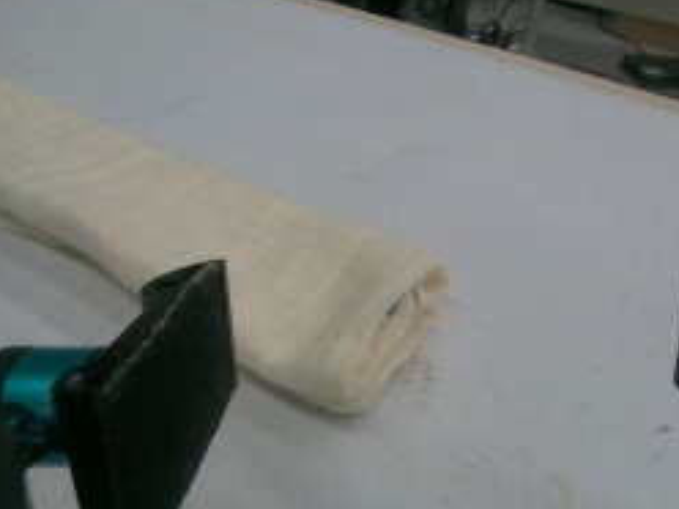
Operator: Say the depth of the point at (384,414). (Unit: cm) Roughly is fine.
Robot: 20 cm
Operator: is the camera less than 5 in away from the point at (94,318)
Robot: no
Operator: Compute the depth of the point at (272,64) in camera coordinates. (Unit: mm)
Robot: 401 mm
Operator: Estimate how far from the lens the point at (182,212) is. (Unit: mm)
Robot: 245 mm
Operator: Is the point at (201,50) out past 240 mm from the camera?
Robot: yes
